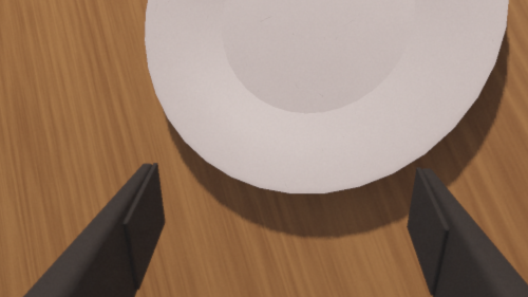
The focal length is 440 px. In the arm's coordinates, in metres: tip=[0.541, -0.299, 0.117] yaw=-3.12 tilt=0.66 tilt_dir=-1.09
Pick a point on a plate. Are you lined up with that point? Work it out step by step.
Plate: pixel (326, 14)
Spot straight below the gripper: (369, 180)
Offset right in the picture: about -0.030 m
Offset up in the picture: about 0.103 m
Picture right, in the arm's axes = (cos(yaw), sin(yaw)) = (cos(-3.12), sin(-3.12)) = (-1.000, -0.022)
Picture up, in the arm's axes = (-sin(yaw), cos(yaw)) = (0.022, -1.000)
Move = offset right * picture right + offset up * picture up = -0.030 * (-1.000, -0.022) + 0.103 * (0.022, -1.000) = (0.032, -0.102) m
Target = tip + move = (0.541, -0.299) + (0.032, -0.102) = (0.573, -0.401) m
Length of the move = sqrt(0.032^2 + (-0.102)^2) = 0.107 m
Lined up (within 0.02 m)? 0.107 >= 0.02, so no
